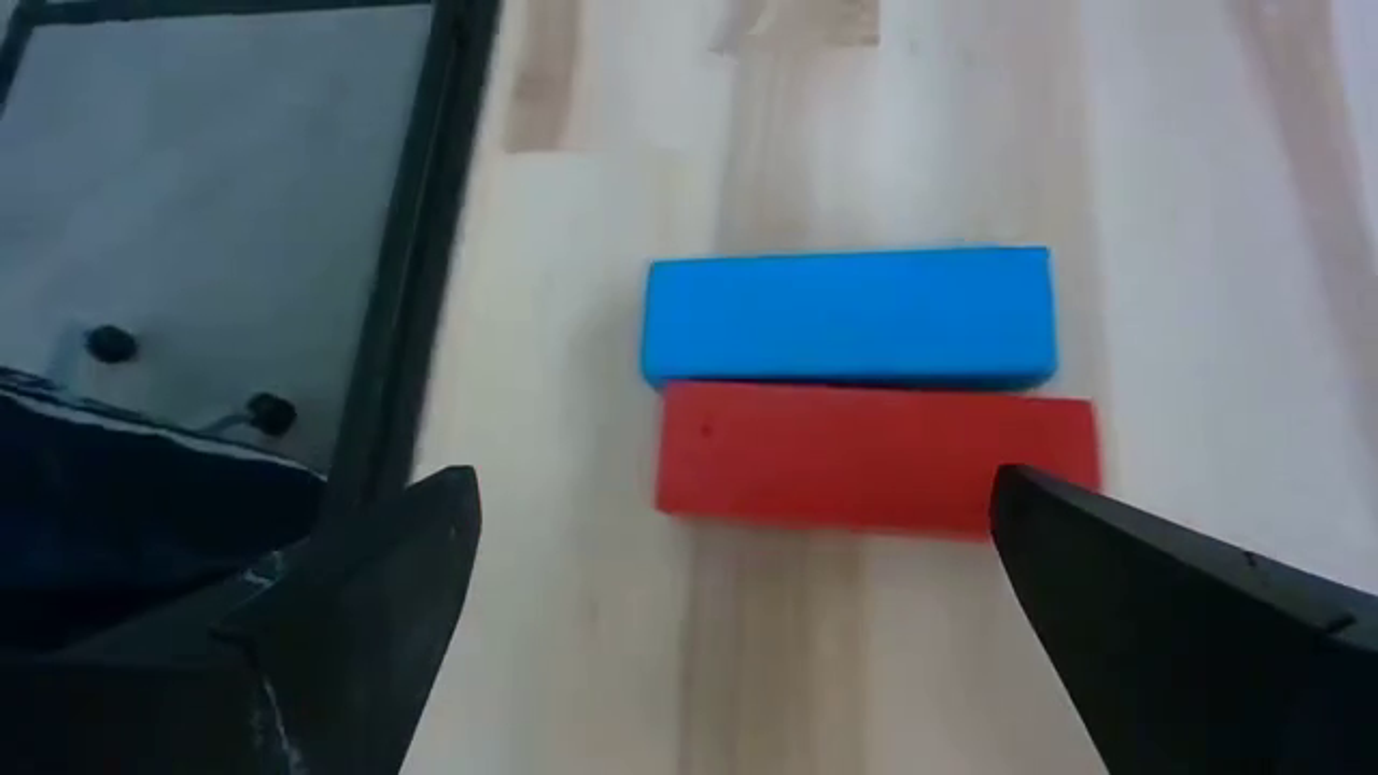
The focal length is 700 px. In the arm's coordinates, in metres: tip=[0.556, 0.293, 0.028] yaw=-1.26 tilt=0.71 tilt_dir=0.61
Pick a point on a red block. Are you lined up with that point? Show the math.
Red block: pixel (873, 457)
Spot straight below the gripper: (766, 513)
Offset right in the image ≈ 0.019 m
Offset up in the image ≈ 0.009 m
Image right, in the arm's axes = (cos(yaw), sin(yaw)) = (cos(-1.26), sin(-1.26)) = (0.306, -0.952)
Image up, in the arm's axes = (-sin(yaw), cos(yaw)) = (0.952, 0.306)
Move = offset right * image right + offset up * image up = 0.019 * (0.306, -0.952) + 0.009 * (0.952, 0.306) = (0.014, -0.015) m
New position = tip + move = (0.556, 0.293) + (0.014, -0.015) = (0.570, 0.278) m
Distance to move = sqrt(0.014^2 + (-0.015)^2) = 0.021 m
Lined up (within 0.02 m)? 0.021 >= 0.02, so no
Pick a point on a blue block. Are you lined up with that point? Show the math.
Blue block: pixel (853, 319)
Spot straight below the gripper: (766, 513)
Offset right in the image ≈ 0.017 m
Offset up in the image ≈ 0.033 m
Image right, in the arm's axes = (cos(yaw), sin(yaw)) = (cos(-1.26), sin(-1.26)) = (0.306, -0.952)
Image up, in the arm's axes = (-sin(yaw), cos(yaw)) = (0.952, 0.306)
Move = offset right * image right + offset up * image up = 0.017 * (0.306, -0.952) + 0.033 * (0.952, 0.306) = (0.037, -0.006) m
New position = tip + move = (0.556, 0.293) + (0.037, -0.006) = (0.593, 0.287) m
Distance to move = sqrt(0.037^2 + (-0.006)^2) = 0.037 m
Lined up (within 0.02 m)? 0.037 >= 0.02, so no
